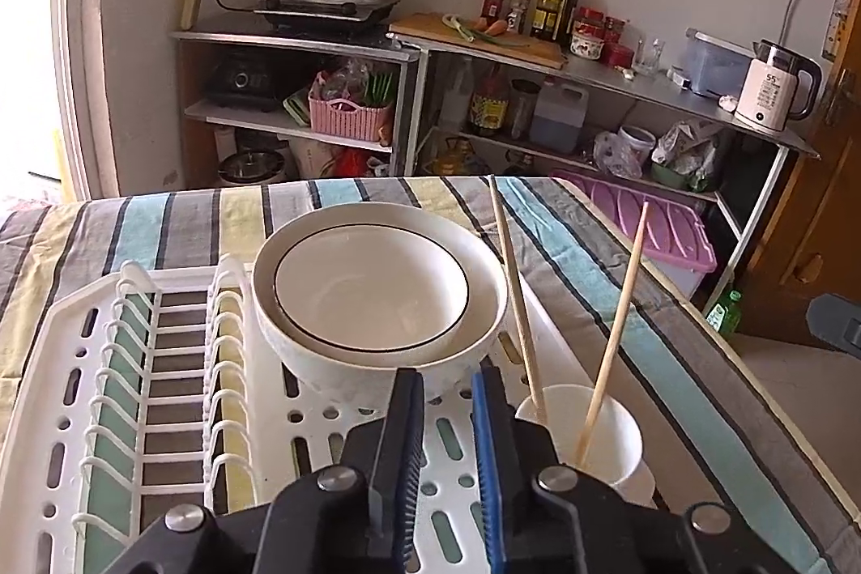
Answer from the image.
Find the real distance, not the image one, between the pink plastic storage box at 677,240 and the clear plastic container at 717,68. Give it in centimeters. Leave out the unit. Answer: 53.5
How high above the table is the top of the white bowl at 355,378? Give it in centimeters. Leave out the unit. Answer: 8.0
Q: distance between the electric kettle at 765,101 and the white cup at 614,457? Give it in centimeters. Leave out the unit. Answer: 122.3
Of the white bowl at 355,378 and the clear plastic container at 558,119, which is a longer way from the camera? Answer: clear plastic container
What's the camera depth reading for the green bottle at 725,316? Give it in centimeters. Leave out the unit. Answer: 136.0
